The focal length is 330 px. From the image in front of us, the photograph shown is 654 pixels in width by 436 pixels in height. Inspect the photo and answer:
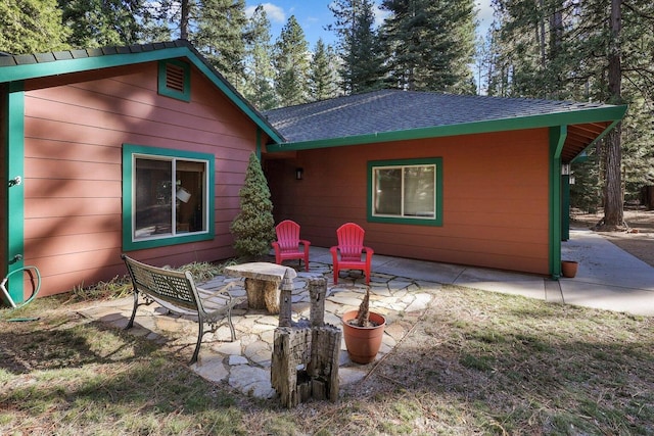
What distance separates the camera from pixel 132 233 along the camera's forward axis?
4734 millimetres

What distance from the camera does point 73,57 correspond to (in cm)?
373

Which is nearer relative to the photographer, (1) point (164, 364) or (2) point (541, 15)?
(1) point (164, 364)

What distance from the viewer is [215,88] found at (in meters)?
5.84

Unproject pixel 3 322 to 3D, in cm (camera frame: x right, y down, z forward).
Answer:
(-319, 103, 322)

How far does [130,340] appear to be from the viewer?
2895 millimetres

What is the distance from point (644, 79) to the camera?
1073 cm

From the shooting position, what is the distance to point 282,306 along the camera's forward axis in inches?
87.7

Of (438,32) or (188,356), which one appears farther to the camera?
(438,32)

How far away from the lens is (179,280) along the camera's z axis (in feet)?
8.27

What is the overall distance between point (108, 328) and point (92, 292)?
1.26m

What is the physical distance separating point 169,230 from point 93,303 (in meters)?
1.67

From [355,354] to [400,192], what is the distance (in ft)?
15.6

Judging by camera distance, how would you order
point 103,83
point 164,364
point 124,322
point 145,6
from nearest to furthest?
point 164,364
point 124,322
point 103,83
point 145,6

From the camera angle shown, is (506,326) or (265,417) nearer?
(265,417)

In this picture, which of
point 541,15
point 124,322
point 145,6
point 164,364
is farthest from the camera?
point 145,6

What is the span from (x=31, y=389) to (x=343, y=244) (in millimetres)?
4017

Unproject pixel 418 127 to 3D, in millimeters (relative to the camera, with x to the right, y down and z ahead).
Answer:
(1612, -1603, 5746)

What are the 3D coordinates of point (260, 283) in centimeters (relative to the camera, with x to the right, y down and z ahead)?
(-74, 73, 363)

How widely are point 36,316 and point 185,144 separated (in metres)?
3.07

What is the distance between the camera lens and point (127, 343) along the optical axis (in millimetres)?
2834

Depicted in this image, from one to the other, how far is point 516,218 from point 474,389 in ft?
13.6

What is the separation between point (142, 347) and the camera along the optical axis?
109 inches
